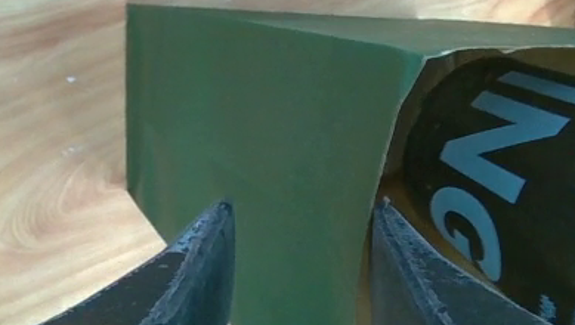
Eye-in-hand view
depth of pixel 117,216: 39 cm
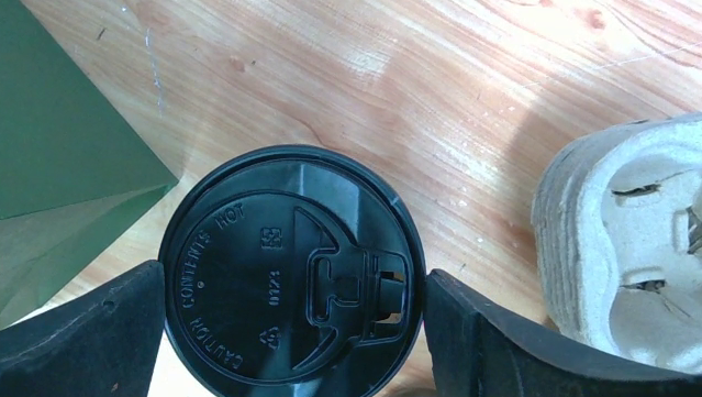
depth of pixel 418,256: 14 cm
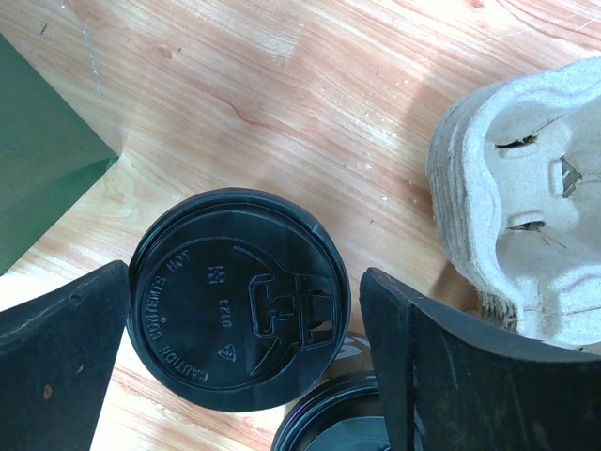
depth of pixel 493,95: 18 cm
